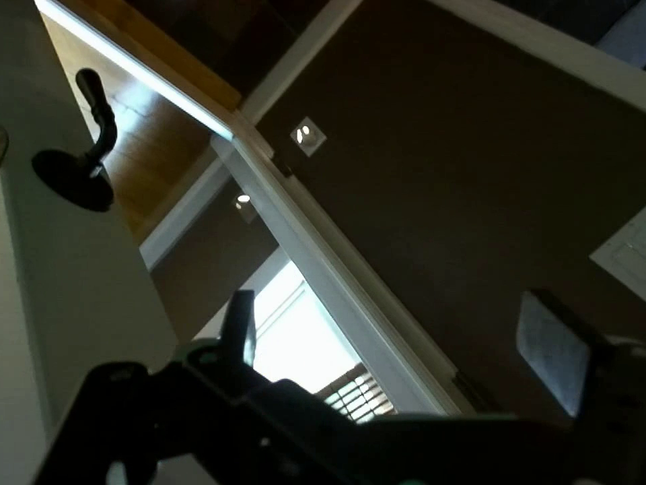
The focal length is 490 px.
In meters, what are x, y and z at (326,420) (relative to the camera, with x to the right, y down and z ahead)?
(0.000, 0.032, 0.087)

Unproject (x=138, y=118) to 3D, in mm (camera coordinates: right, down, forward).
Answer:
(-494, -333, 1303)

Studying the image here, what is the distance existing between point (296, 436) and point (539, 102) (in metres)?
1.002

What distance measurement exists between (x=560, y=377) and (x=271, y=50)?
1.374 meters

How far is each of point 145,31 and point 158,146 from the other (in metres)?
0.334

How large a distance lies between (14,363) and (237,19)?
4.013 ft

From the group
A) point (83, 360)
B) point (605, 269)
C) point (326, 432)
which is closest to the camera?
point (326, 432)

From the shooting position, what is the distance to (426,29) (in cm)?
115.2

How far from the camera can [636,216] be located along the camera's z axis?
2.643ft

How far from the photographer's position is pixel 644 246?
31.00 inches

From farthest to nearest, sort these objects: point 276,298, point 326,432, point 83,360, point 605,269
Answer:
point 276,298
point 605,269
point 83,360
point 326,432

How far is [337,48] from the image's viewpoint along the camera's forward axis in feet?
4.256

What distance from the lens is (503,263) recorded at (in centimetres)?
89.7

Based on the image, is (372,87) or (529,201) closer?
(529,201)

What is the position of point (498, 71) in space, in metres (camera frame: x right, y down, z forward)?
(0.353, -0.345, 1.016)

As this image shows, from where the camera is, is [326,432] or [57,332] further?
[57,332]

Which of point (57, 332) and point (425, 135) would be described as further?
point (425, 135)

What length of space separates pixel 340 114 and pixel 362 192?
234 mm

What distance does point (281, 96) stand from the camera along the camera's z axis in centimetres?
136.1

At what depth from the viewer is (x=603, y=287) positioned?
0.802 meters

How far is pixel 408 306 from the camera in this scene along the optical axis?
0.973 meters

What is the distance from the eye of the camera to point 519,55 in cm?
100.1

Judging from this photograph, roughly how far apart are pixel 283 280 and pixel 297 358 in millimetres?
205
